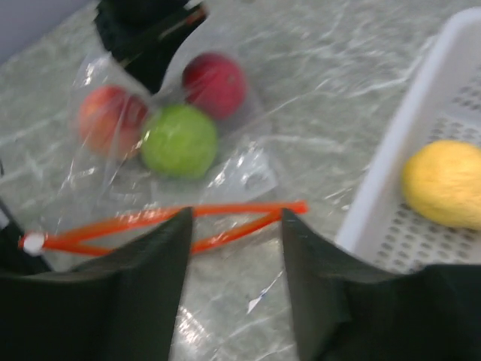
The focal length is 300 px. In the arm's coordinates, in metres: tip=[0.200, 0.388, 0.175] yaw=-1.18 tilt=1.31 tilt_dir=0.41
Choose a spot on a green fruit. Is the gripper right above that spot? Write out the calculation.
Green fruit: at (179, 144)
Going straight down, the gripper lands at: (258, 265)
Offset right in the image ≈ -0.073 m
Offset up in the image ≈ 0.107 m
Image right, in the arm's axes = (cos(yaw), sin(yaw)) = (cos(-1.18), sin(-1.18)) = (0.381, -0.925)
Image up, in the arm's axes = (-sin(yaw), cos(yaw)) = (0.925, 0.381)
Move = offset right × image right + offset up × image up = -0.073 × (0.381, -0.925) + 0.107 × (0.925, 0.381) = (0.071, 0.108) m
Target = tip + move = (0.200, 0.388) + (0.071, 0.108) = (0.271, 0.496) m
Distance to move = √(0.071² + 0.108²) = 0.129 m
Lined up (within 0.02 m)? 0.129 ≥ 0.02, so no
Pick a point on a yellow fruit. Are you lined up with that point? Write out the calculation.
Yellow fruit: at (441, 176)
Going straight down, the gripper lands at: (258, 265)
Offset right in the image ≈ 0.161 m
Offset up in the image ≈ 0.059 m
Image right, in the arm's axes = (cos(yaw), sin(yaw)) = (cos(-1.18), sin(-1.18)) = (0.381, -0.925)
Image up, in the arm's axes = (-sin(yaw), cos(yaw)) = (0.925, 0.381)
Move = offset right × image right + offset up × image up = 0.161 × (0.381, -0.925) + 0.059 × (0.925, 0.381) = (0.116, -0.126) m
Target = tip + move = (0.200, 0.388) + (0.116, -0.126) = (0.316, 0.262) m
Distance to move = √(0.116² + (-0.126)²) = 0.171 m
Lined up (within 0.02 m)? 0.171 ≥ 0.02, so no
